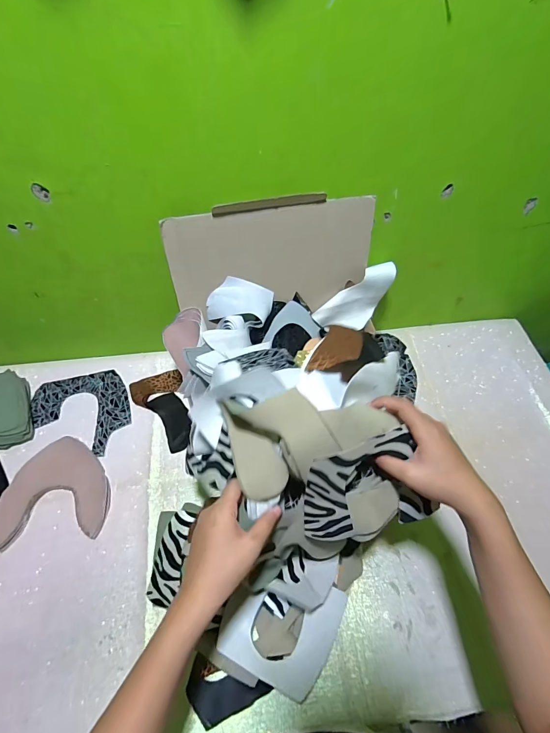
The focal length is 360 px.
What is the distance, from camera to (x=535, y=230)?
0.602 meters

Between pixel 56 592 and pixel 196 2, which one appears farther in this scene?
pixel 56 592

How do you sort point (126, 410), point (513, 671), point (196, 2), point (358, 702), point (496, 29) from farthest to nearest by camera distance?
point (126, 410) → point (358, 702) → point (496, 29) → point (196, 2) → point (513, 671)

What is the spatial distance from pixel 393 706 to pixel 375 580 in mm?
133

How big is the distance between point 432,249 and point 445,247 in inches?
0.89

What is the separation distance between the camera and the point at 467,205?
1.879 feet

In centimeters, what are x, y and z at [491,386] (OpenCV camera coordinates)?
(41.1, 3.9, 67.8)

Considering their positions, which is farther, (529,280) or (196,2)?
(529,280)

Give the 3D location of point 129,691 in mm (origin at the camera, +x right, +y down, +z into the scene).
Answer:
(-115, 258, 279)

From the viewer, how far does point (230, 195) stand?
1.596 ft

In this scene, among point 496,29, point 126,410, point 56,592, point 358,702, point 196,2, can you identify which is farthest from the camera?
point 126,410

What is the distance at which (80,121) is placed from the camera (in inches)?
16.22

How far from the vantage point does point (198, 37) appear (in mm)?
357

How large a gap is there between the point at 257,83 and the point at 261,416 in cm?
36.0

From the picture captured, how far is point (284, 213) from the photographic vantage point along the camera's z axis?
1.693ft

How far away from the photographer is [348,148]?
47.2 centimetres

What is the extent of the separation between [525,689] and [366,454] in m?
0.225

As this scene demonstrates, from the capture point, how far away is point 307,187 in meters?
0.501

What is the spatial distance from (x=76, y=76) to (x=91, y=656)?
2.239ft

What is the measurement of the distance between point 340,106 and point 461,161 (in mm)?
200

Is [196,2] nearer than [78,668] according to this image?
Yes

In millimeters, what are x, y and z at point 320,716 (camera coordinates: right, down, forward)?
(55, 420, 422)

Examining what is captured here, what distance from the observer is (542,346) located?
855mm
